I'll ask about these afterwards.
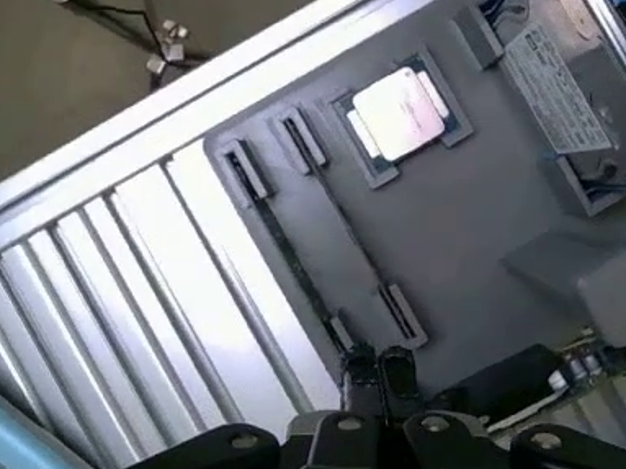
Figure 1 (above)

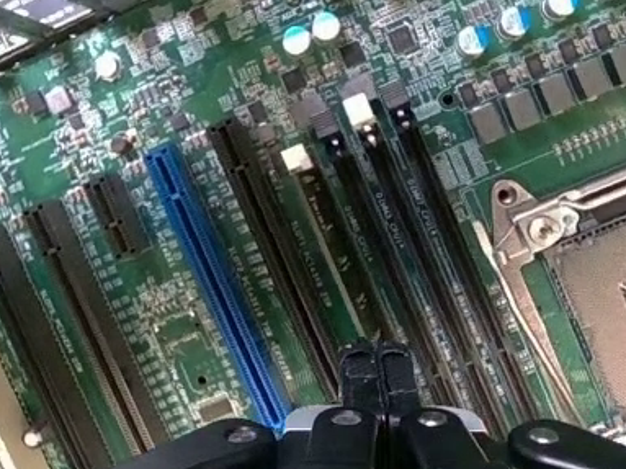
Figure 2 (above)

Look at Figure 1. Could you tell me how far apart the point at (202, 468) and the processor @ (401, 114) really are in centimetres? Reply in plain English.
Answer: Around 27.4 cm.
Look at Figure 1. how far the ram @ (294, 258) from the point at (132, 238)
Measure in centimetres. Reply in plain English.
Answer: I'd say 10.0 cm.
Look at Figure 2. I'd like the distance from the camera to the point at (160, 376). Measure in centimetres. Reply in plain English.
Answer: The depth is 20.4 cm.
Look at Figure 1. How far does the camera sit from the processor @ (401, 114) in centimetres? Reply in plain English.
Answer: Close to 34.5 cm.
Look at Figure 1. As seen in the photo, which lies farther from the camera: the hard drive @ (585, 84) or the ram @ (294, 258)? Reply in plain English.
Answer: Farther: the ram
